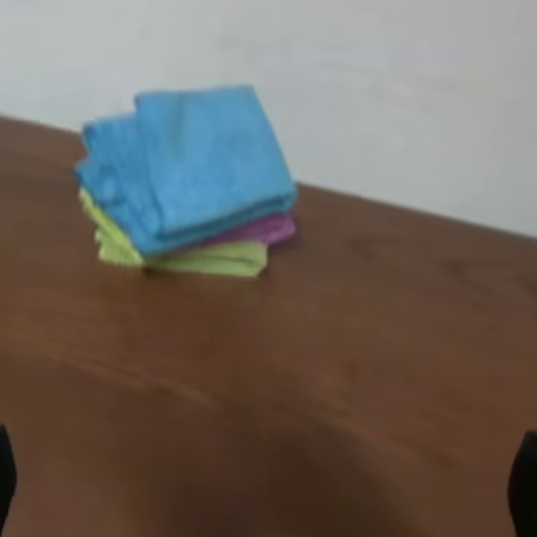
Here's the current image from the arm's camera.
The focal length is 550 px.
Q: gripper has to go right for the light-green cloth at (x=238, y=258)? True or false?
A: false
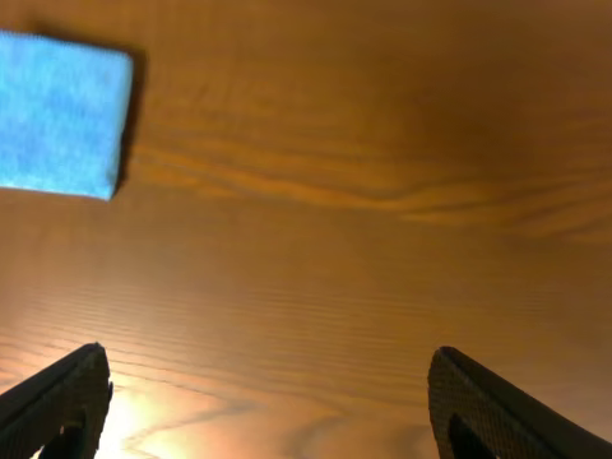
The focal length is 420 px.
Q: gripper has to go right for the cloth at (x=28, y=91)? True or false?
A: false
